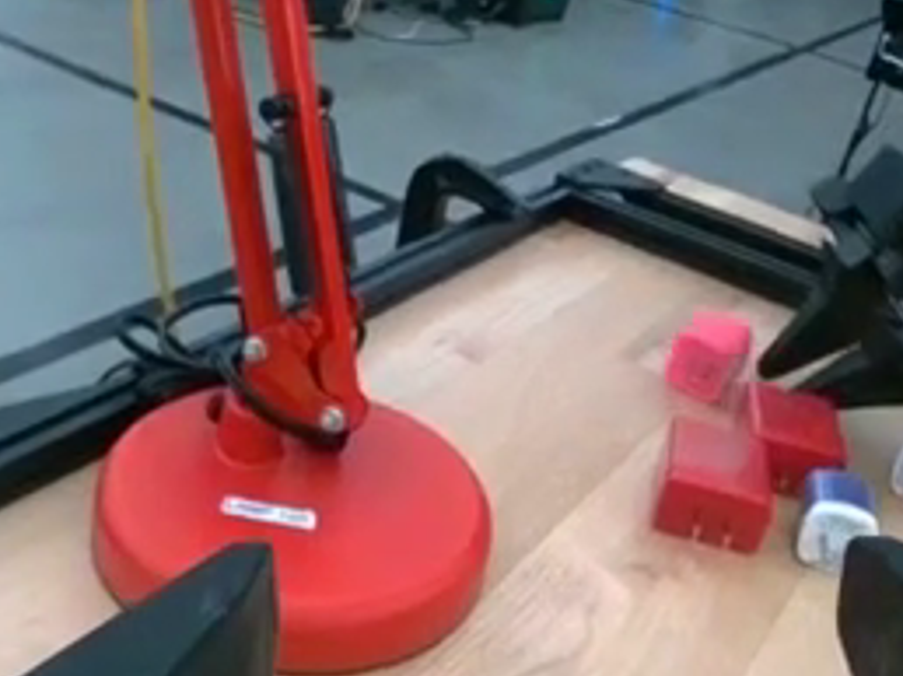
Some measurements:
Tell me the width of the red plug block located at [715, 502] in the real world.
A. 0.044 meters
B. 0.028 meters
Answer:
A
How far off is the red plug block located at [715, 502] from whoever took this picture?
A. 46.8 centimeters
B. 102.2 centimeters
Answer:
A
